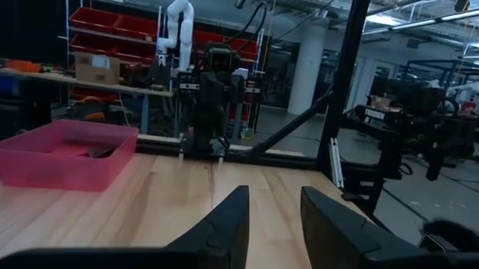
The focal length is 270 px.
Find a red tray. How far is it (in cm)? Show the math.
Pixel: (96, 20)
Endpoints: (71, 15), (115, 24)
Size in the image = sqrt((115 - 71)^2 + (24 - 15)^2) = 45 px
Actual size ≈ 56.1 cm
Distance from the camera = focal length * actual size / size in the image = 270 * 56.1 / 45 = 336.6 cm
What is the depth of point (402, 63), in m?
4.94
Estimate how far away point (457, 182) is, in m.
3.98
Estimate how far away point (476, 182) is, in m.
4.16
